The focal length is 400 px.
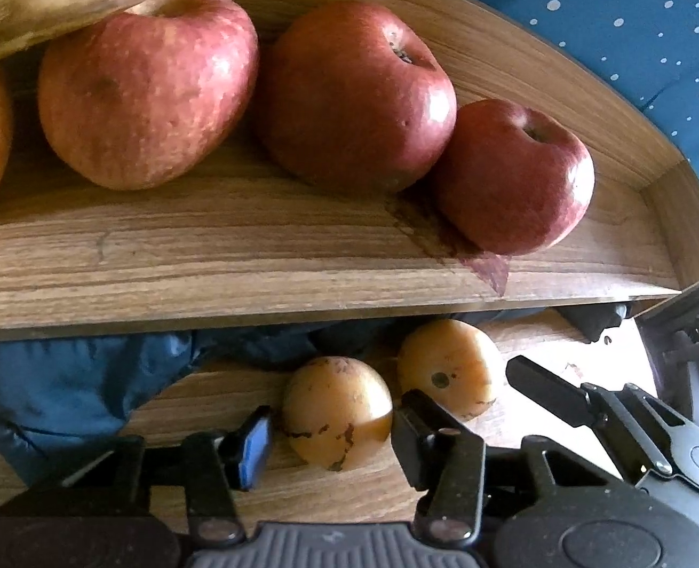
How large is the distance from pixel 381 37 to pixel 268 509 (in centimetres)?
17.7

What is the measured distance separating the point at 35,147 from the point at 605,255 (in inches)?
11.63

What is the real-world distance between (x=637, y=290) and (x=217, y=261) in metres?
0.263

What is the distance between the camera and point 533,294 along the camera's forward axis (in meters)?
0.166

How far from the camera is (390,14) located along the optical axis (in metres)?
0.109

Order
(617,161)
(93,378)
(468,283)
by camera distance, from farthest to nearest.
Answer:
(617,161), (468,283), (93,378)

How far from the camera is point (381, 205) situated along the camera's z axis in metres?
0.147

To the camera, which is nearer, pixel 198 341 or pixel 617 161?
pixel 198 341

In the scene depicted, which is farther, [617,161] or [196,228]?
[617,161]

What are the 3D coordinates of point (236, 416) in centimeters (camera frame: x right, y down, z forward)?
(-4.8, 5.6, 15.6)

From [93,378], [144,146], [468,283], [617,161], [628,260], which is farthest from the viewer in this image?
[617,161]

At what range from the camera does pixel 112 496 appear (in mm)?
58

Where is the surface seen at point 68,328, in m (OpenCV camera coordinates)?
(-0.079, 0.011, 0.090)

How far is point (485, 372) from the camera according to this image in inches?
6.46

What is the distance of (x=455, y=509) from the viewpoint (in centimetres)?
6.3

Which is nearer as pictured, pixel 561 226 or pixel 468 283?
pixel 561 226

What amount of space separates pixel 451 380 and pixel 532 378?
5.3cm

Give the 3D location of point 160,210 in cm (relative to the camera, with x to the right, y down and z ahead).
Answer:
(-5.8, -2.4, 11.1)

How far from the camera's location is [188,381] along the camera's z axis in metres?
0.154

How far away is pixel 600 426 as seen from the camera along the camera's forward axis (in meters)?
0.145

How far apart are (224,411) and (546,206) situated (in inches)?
5.87

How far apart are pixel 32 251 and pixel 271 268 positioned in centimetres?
7.6

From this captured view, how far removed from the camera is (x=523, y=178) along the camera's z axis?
0.123 metres
